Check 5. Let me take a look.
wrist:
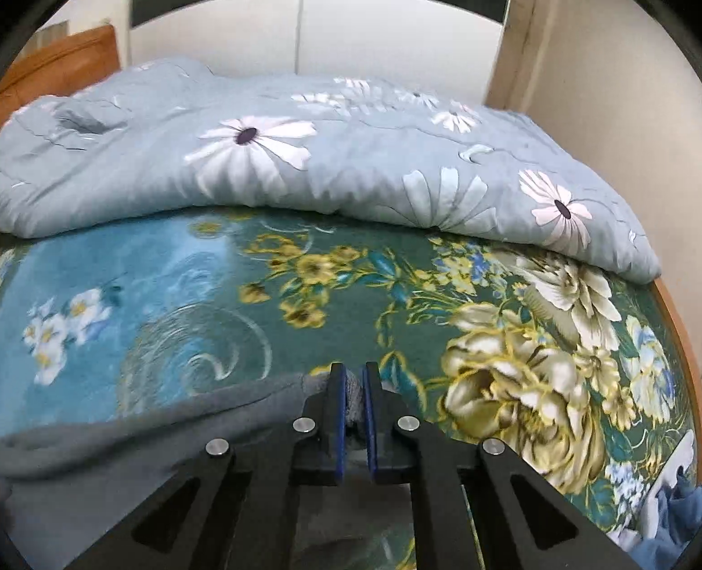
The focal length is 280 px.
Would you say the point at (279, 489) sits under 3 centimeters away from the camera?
No.
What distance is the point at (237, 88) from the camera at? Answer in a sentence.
The distance between the lens and the point at (237, 88) is 57.2 centimeters.
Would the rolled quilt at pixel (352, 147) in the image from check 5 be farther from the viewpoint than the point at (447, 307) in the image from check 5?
Yes.
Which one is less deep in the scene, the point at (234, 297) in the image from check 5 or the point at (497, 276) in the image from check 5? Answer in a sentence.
For the point at (234, 297) in the image from check 5 versus the point at (497, 276) in the image from check 5, closer to the camera is the point at (234, 297) in the image from check 5.
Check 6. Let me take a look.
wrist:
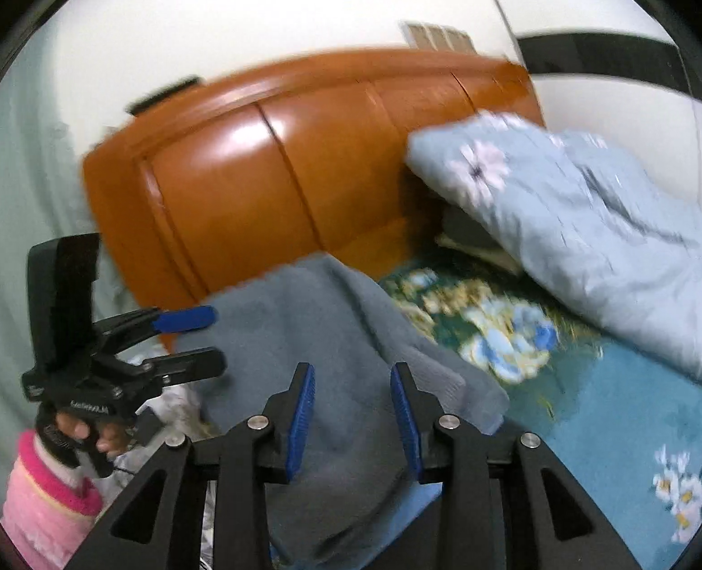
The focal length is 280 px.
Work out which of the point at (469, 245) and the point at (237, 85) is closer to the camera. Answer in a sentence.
Looking at the point at (469, 245) and the point at (237, 85), the camera sits closer to the point at (237, 85).
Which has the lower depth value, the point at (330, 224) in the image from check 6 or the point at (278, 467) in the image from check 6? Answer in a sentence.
Looking at the point at (330, 224) in the image from check 6 and the point at (278, 467) in the image from check 6, the camera sits closer to the point at (278, 467) in the image from check 6.
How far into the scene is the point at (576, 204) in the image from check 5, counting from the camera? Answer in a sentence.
The depth at the point at (576, 204) in the image from check 5 is 30.0 centimeters.
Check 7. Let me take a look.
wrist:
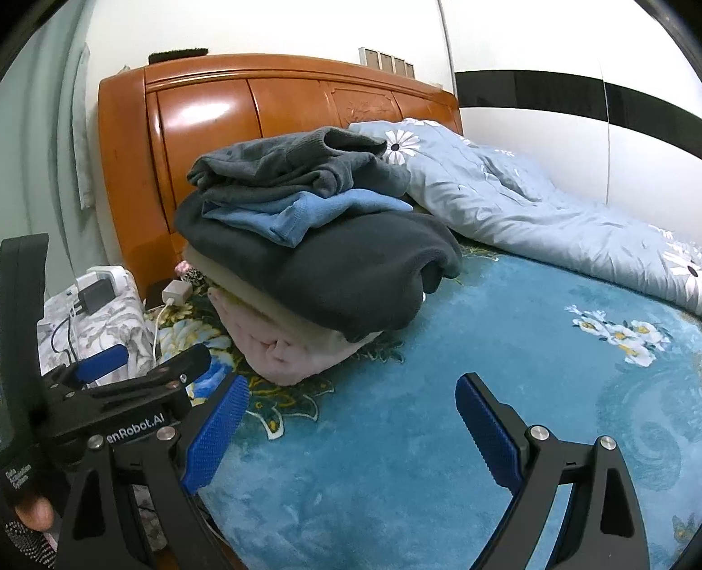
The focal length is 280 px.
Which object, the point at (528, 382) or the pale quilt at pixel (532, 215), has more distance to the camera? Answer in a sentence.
Of the point at (528, 382) and the pale quilt at pixel (532, 215), the one with the larger depth is the pale quilt at pixel (532, 215).
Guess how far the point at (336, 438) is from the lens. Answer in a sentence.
The depth of the point at (336, 438) is 22.1 centimeters.
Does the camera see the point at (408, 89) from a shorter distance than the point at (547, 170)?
Yes.
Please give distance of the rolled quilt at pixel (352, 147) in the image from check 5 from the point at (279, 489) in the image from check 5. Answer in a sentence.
The 3D distance between the rolled quilt at pixel (352, 147) in the image from check 5 and the point at (279, 489) in the image from check 5 comes to 33.5 centimeters.
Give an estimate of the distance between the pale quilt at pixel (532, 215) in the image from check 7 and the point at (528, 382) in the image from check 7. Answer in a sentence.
The Euclidean distance from the pale quilt at pixel (532, 215) in the image from check 7 to the point at (528, 382) in the image from check 7 measures 52.2 centimeters.
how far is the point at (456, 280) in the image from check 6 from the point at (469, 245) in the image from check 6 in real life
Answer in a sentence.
Measured point to point, the point at (469, 245) in the image from check 6 and the point at (456, 280) in the image from check 6 are 9.8 centimeters apart.
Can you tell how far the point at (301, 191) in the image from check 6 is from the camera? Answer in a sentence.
In camera coordinates, the point at (301, 191) in the image from check 6 has a depth of 54.1 centimeters.
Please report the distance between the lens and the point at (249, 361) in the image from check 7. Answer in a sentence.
The estimated depth of the point at (249, 361) in the image from check 7 from the camera is 30.2 centimeters.
